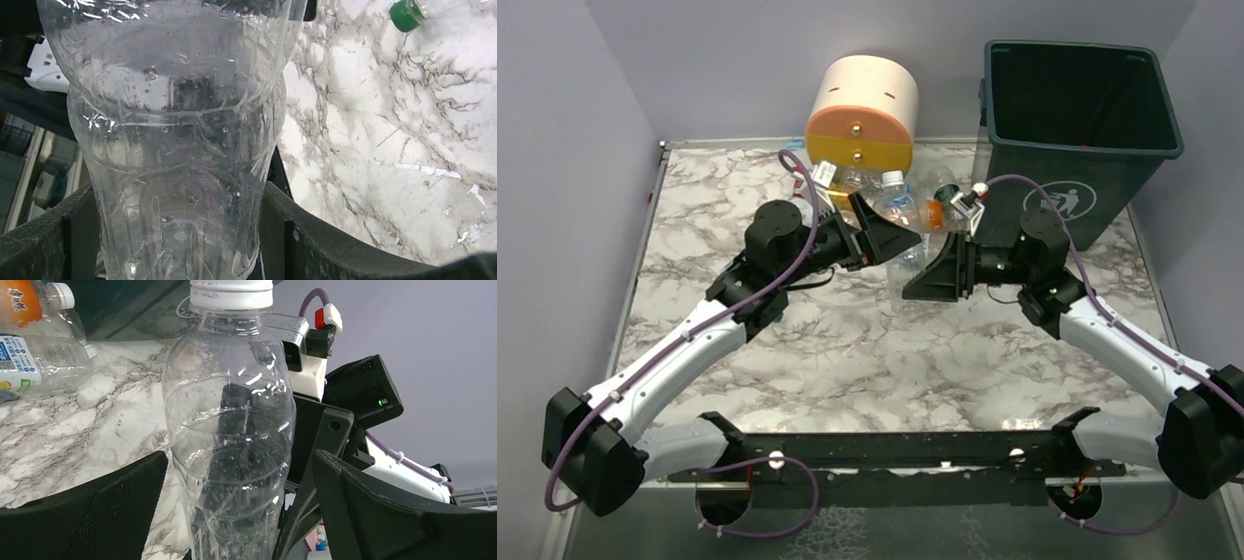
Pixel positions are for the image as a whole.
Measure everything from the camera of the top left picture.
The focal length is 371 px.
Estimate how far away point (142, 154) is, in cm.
10.5
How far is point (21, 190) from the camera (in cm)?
210.8
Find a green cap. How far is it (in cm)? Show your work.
Location: (408, 14)
Opposite edges: (399, 1), (415, 28)
Apparent size = √((415 - 399)² + (28 - 1)²) = 31 px
True size ≈ 3.1 cm
Depth = focal length · true size / apparent size = 371 · 3.1 / 31 = 37.1 cm
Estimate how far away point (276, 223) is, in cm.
11.3
